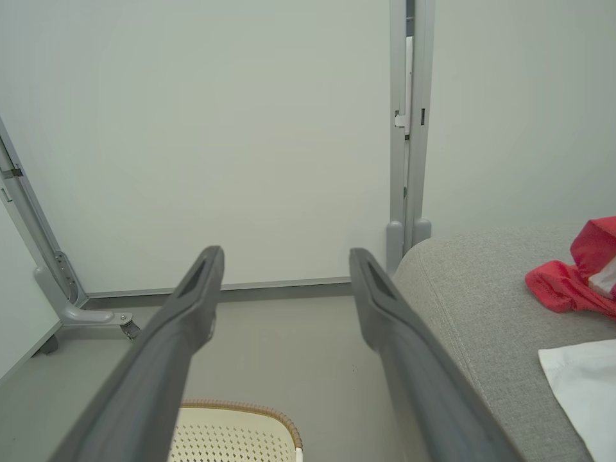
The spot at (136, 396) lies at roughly 5.7 cm from the camera.
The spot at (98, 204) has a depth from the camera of 79.3 cm.
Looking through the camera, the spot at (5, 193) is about 66.0 cm away.
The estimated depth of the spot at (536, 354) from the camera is 28.6 cm.
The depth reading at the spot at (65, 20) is 60.8 cm.
